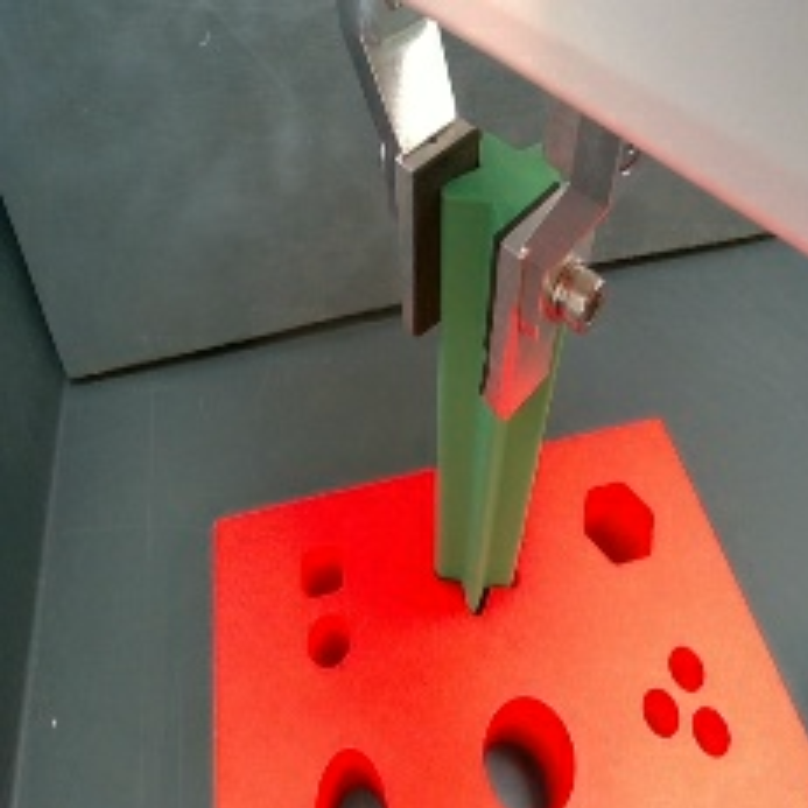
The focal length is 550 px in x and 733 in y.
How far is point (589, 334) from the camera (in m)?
0.394
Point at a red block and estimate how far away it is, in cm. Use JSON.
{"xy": [627, 659], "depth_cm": 23.1}
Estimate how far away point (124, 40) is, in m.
0.326
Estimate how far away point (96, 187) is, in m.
0.334
